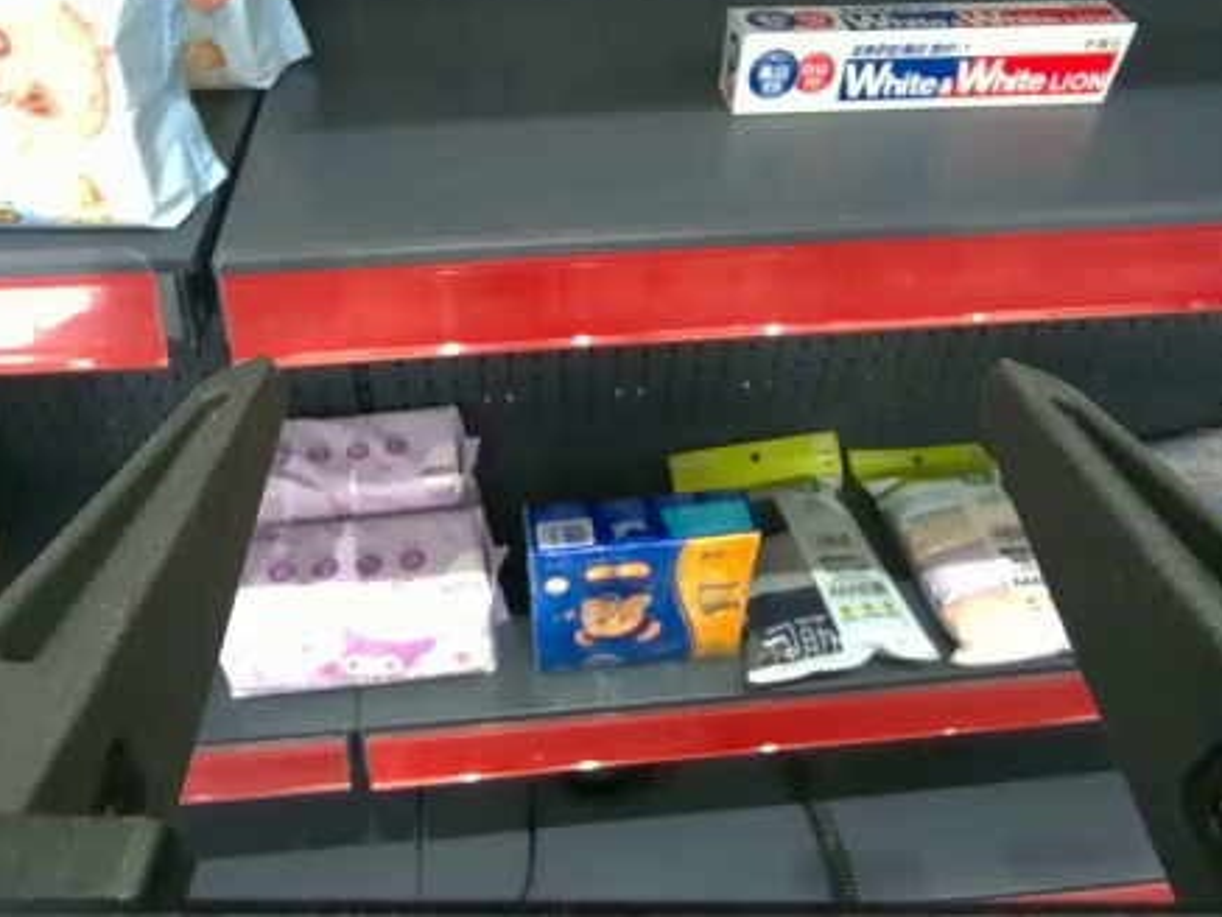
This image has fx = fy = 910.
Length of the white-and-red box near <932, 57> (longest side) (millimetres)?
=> 223 millimetres
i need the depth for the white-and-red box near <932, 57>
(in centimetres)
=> 48.7 centimetres
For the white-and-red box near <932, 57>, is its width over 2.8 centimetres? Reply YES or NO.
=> YES
